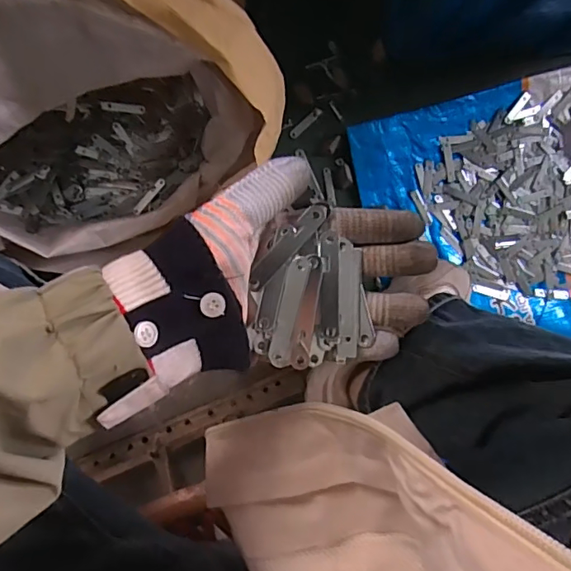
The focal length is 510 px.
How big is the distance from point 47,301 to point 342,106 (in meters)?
0.533

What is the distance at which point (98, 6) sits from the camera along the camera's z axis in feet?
1.410

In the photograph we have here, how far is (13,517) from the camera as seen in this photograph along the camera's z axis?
0.668 feet

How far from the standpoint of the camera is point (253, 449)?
0.991ft

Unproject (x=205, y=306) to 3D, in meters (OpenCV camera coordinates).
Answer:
(-0.036, 0.009, 0.229)

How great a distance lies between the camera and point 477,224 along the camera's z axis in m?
0.680

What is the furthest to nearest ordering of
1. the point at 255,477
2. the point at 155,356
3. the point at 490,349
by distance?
the point at 490,349 → the point at 255,477 → the point at 155,356

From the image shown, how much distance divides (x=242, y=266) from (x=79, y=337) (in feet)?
0.250

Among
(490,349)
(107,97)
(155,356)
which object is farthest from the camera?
(107,97)

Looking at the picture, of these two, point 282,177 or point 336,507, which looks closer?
point 282,177

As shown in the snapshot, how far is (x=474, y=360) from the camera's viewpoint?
0.449m

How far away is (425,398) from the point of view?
471 mm

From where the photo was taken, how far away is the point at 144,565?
0.340 m

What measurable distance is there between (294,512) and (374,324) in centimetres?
11.5

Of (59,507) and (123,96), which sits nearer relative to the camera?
(59,507)

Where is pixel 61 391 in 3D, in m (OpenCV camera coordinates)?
(-0.089, 0.042, 0.201)

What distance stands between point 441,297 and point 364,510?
0.339m

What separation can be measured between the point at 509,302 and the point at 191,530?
49.8 centimetres

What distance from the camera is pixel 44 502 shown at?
0.698 feet

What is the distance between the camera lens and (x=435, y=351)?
490mm

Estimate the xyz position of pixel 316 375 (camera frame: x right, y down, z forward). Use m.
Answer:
(0.039, 0.114, 0.643)

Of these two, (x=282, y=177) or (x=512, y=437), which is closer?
(x=282, y=177)

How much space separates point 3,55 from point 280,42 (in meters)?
0.324
